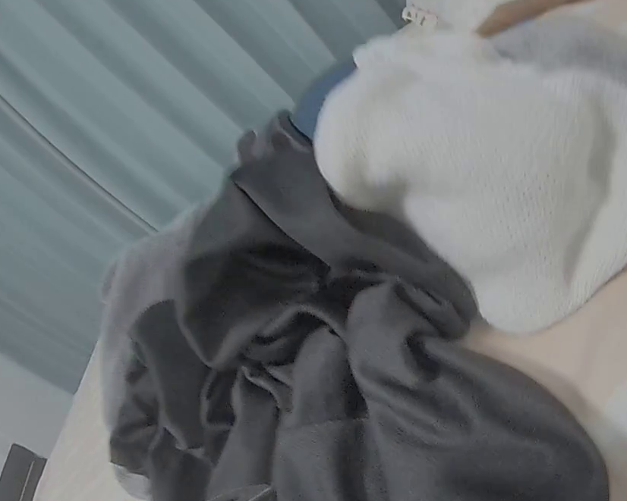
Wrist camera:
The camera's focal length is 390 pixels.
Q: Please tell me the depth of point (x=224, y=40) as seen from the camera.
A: The camera is 124.4 cm from point (x=224, y=40).
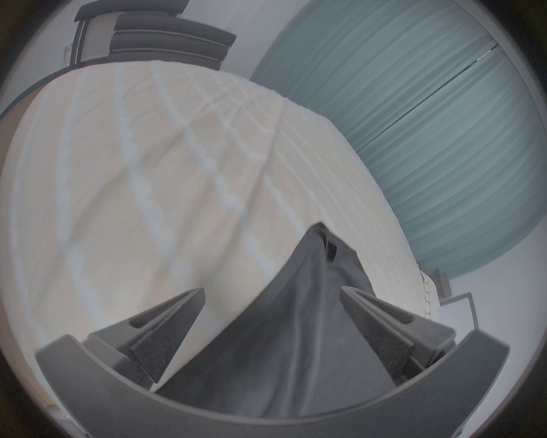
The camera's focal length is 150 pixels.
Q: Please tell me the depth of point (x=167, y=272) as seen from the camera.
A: The camera is 9.0 cm from point (x=167, y=272).
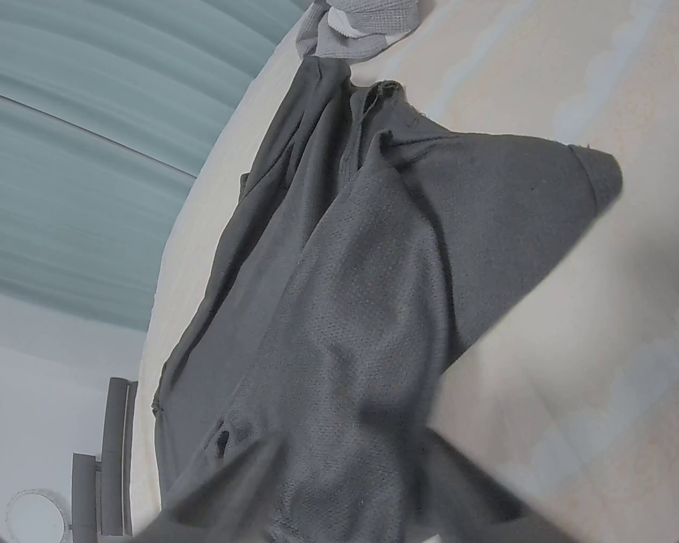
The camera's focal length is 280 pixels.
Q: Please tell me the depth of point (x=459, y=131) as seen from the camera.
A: The camera is 12.3 cm from point (x=459, y=131).
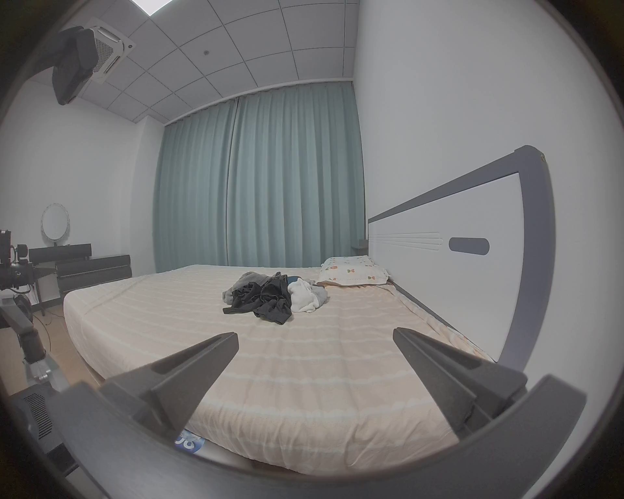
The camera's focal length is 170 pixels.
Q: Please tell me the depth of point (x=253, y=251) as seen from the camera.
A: The camera is 198.5 cm from point (x=253, y=251).
